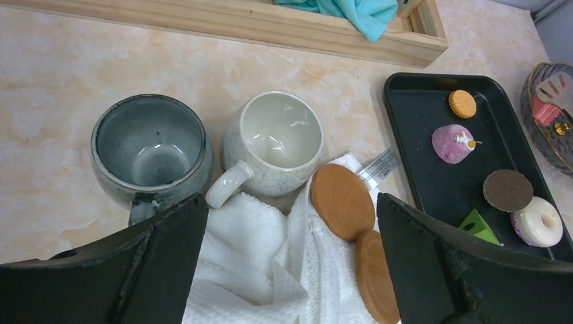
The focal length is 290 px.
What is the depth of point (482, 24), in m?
0.569
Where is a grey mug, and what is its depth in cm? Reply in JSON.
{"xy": [152, 148], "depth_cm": 29.3}
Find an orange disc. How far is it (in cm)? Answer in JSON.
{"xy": [342, 204], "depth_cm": 31.4}
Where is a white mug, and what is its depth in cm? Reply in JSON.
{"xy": [273, 141], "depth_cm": 33.1}
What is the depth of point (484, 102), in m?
0.490
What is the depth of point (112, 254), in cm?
7.3
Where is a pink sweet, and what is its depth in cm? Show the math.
Pixel: (452, 151)
Edge pixels: (438, 128), (466, 156)
Span in pixels = √((466 - 438)² + (156 - 128)²) = 40 px
Real span ≈ 5.3 cm
Distance from the camera = focal length · real span / span in pixels = 290 · 5.3 / 40 = 38.4 cm
